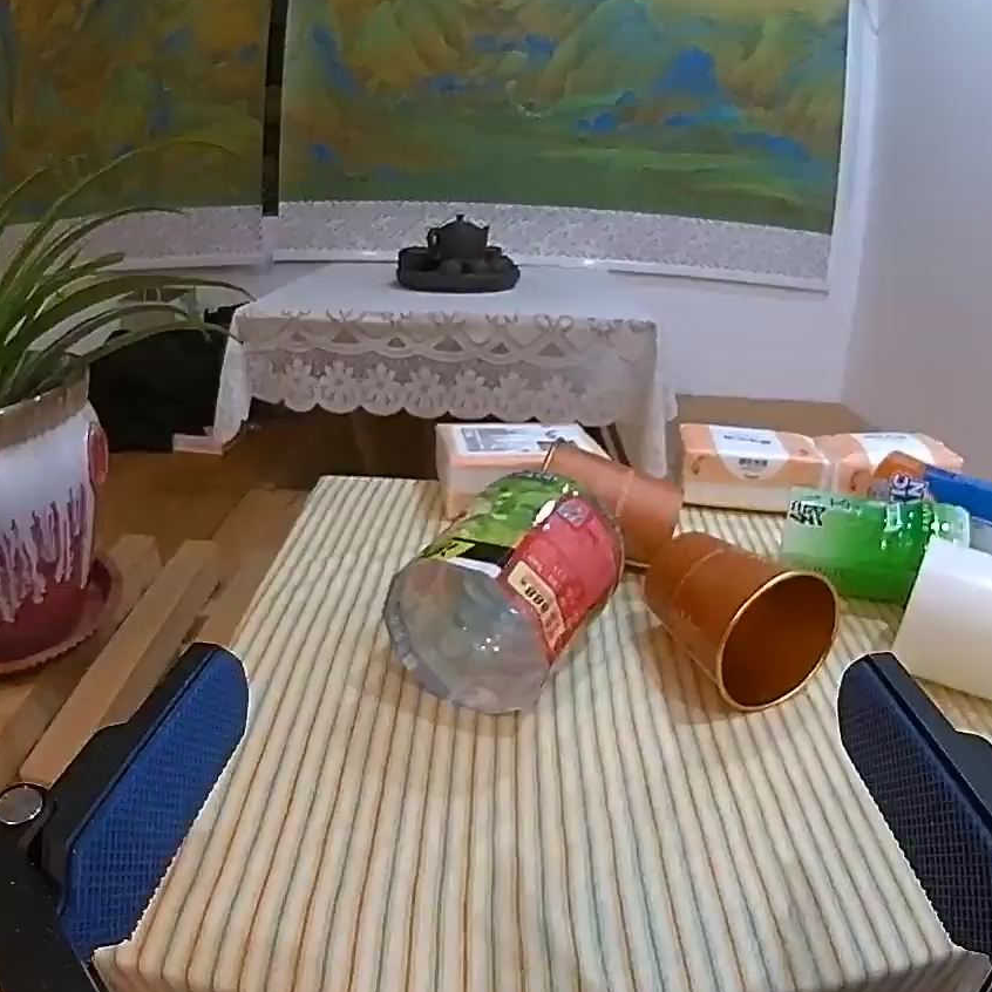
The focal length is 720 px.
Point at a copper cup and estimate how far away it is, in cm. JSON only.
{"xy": [719, 619], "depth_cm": 30.6}
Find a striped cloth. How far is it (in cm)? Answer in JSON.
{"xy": [629, 889], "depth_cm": 22.1}
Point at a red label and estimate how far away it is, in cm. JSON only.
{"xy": [563, 566], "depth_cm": 31.0}
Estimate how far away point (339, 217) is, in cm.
173.6
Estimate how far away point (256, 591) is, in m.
0.421
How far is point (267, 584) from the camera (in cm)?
39.9
